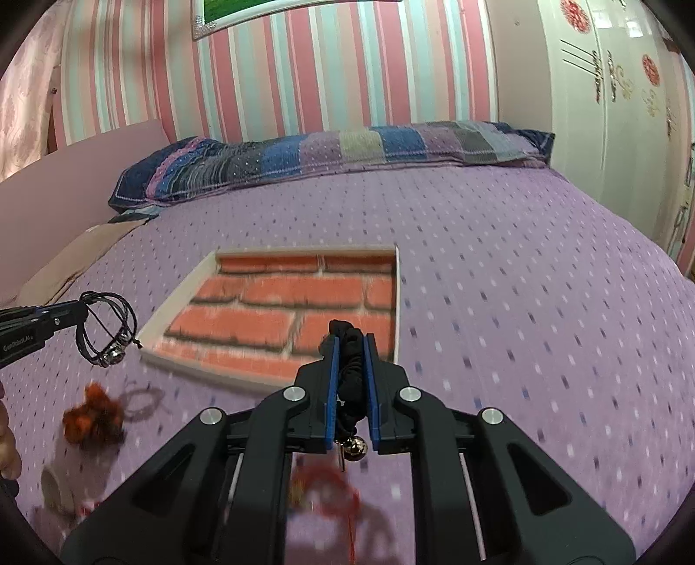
1. Could you estimate how far the spot at pixel [355, 216] is from the camera? Roughly is fine.
Roughly 0.59 m.
2. In this picture, how far from the camera is the spot at pixel [303, 158]? Roughly is fine.
Roughly 0.98 m.
3. Could you tell me how far apart the spot at pixel [426, 201] and the spot at pixel [465, 387] really are? Roughly is fine.
Roughly 0.50 m.
4. Is it the spot at pixel [306, 337] or the spot at pixel [479, 87] that's farther from the camera?
The spot at pixel [479, 87].
5. From the camera's point of view, is the spot at pixel [426, 201] more than 0.3 m away? Return a boolean.
True
6. Depth estimate for the spot at pixel [465, 387], please. Roughly is fine.
Roughly 0.23 m.
